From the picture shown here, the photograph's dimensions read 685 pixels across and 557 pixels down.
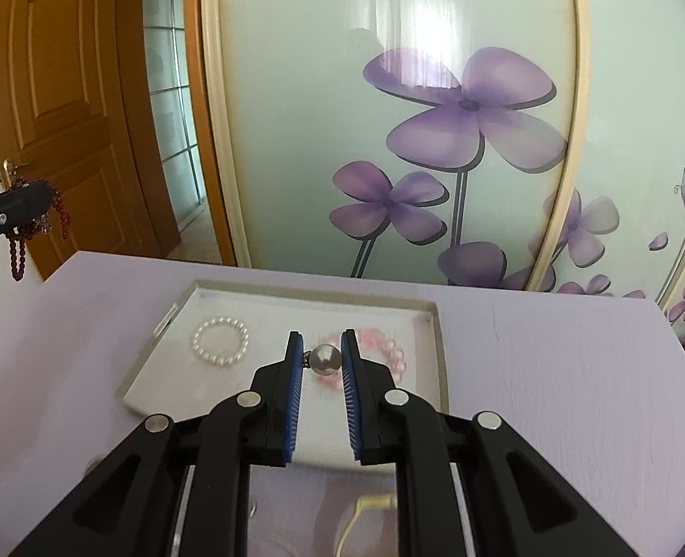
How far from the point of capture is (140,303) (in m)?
0.355

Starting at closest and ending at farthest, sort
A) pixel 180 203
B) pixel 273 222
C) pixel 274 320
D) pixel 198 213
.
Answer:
pixel 274 320 < pixel 273 222 < pixel 180 203 < pixel 198 213

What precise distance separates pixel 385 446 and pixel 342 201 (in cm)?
66.4

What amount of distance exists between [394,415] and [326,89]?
0.625 metres

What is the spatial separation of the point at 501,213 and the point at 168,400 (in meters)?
0.734

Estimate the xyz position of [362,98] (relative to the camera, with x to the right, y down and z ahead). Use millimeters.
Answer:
(46, -364, 539)

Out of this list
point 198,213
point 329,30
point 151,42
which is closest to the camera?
point 329,30

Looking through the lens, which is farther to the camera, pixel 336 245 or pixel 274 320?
pixel 336 245

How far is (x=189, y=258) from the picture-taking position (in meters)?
1.775

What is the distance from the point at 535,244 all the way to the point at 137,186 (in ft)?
6.121

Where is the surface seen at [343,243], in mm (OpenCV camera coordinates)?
(4, -88, 762)

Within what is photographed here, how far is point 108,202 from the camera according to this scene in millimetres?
1183

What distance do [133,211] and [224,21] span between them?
133.6 centimetres

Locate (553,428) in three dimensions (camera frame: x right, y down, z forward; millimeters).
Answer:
(209, 148, 217)

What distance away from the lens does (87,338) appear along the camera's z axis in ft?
0.963

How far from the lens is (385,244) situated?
748 mm

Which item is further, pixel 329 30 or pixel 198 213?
pixel 198 213

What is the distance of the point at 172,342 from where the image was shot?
0.986 ft

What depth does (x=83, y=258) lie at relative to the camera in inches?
17.41

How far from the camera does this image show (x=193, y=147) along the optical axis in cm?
206.6

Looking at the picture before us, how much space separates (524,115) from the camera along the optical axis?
496 millimetres

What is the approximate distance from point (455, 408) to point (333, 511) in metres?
0.143

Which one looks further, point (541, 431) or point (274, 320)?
point (274, 320)
